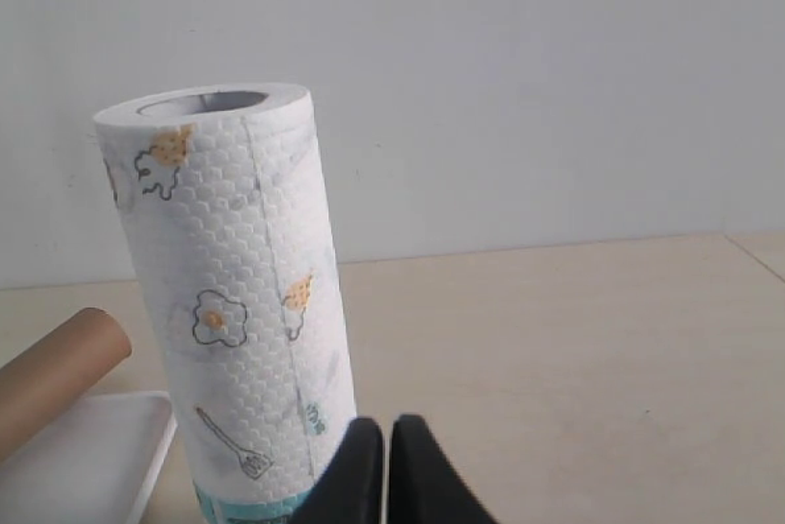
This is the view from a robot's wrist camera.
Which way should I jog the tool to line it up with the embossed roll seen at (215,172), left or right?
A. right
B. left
B. left
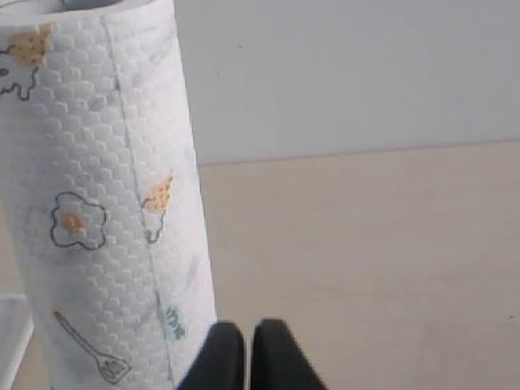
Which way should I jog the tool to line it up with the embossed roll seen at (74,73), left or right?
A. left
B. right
A. left
